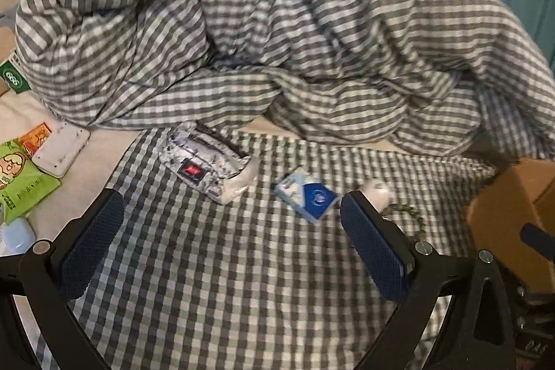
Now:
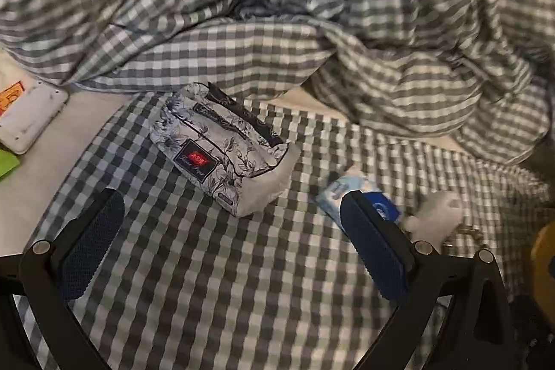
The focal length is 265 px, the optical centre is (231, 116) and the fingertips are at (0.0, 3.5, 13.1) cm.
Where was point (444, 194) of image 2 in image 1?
[372, 181]
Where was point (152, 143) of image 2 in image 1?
[161, 162]
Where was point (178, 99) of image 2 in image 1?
[177, 132]
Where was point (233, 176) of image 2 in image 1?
[217, 178]
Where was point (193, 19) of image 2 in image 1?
[181, 74]
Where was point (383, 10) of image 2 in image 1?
[316, 56]
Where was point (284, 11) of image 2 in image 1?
[246, 63]
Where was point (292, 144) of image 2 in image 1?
[255, 157]
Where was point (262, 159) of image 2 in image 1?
[234, 166]
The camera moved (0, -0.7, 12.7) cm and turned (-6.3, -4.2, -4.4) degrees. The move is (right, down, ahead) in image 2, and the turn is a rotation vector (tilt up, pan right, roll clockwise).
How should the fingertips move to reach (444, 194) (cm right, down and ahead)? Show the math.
In image 1: (372, 181)
Lens distortion: too large to triangulate
Depth ≈ 19.1 cm
Right of the camera ≈ 21.3 cm
Down from the camera ≈ 7.7 cm
From the fingertips = (right, down, depth) − fingertips = (21.3, 7.7, 19.1) − (0.0, 3.5, 13.1) = (21.3, 4.2, 6.0) cm
Between the fingers? no
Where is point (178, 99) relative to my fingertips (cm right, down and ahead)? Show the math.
In image 1: (177, 132)
Lens distortion: too large to triangulate
Depth ≈ 25.4 cm
Right of the camera = (x − centre x) × depth ÷ focal length = (178 − 231) × 25.4 ÷ 265 = -5.1 cm
Down from the camera = (y − centre y) × depth ÷ focal length = (99 − 116) × 25.4 ÷ 265 = -1.6 cm
From the fingertips = (right, down, depth) − fingertips = (-5.1, -1.6, 25.4) − (0.0, 3.5, 13.1) = (-5.1, -5.1, 12.3) cm
Between the fingers? no
